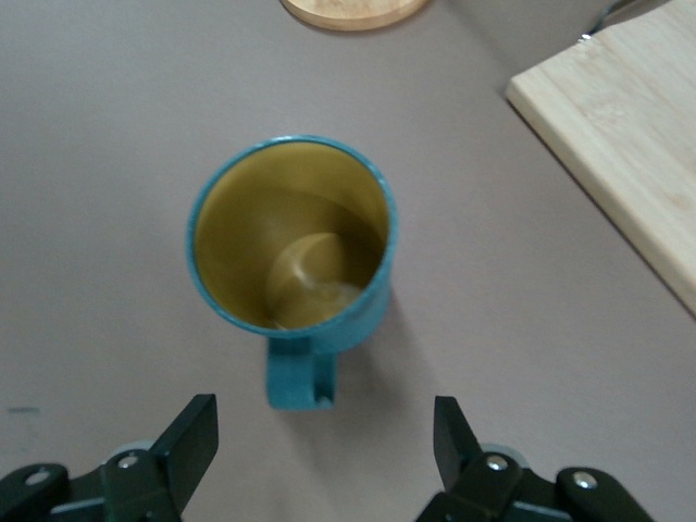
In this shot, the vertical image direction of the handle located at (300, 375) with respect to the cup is down.
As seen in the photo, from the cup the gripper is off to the right.
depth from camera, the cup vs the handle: farther
